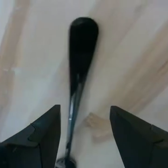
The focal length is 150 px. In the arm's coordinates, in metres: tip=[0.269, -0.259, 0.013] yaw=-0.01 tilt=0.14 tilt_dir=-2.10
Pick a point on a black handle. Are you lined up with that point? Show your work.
Black handle: at (79, 70)
Spot straight below the gripper: (85, 98)
Gap right in the image ≈ -0.005 m
Gap up in the image ≈ 0.025 m
Image right, in the arm's axes = (cos(yaw), sin(yaw)) = (cos(-0.01), sin(-0.01)) = (1.000, -0.010)
Image up, in the arm's axes = (-sin(yaw), cos(yaw)) = (0.010, 1.000)
Move = gap right × image right + gap up × image up = -0.005 × (1.000, -0.010) + 0.025 × (0.010, 1.000) = (-0.005, 0.025) m
Goal = tip + move = (0.269, -0.259) + (-0.005, 0.025) = (0.264, -0.234) m
Length of the move = √((-0.005)² + 0.025²) = 0.025 m
Lined up (within 0.02 m)? 0.025 ≥ 0.02, so no
